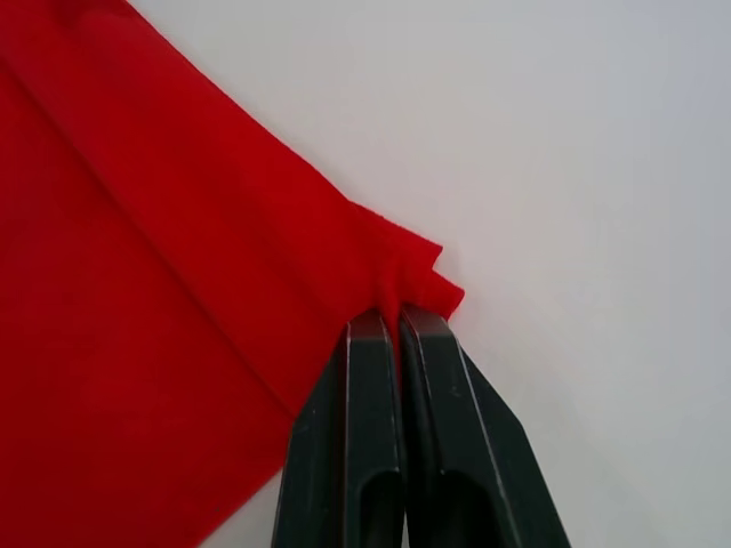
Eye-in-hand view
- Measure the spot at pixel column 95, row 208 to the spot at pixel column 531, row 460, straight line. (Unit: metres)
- 0.126 m
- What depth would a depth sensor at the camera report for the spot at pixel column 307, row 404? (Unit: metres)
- 0.066 m
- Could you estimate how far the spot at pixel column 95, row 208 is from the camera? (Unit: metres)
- 0.125 m
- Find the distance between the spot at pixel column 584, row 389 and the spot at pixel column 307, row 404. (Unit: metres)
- 0.059 m
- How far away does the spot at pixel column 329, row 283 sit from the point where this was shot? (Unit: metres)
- 0.104 m
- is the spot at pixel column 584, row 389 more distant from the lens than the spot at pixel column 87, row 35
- no
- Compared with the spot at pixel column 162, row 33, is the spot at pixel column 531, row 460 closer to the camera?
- yes
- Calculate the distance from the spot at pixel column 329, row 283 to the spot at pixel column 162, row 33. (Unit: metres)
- 0.151 m
